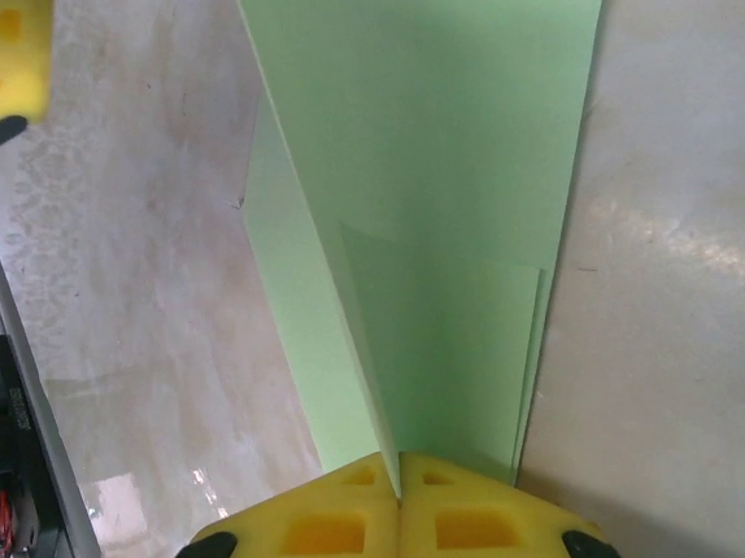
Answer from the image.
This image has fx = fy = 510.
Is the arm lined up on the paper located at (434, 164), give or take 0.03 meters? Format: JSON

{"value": false}

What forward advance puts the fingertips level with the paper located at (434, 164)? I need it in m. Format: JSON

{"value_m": 0.030}

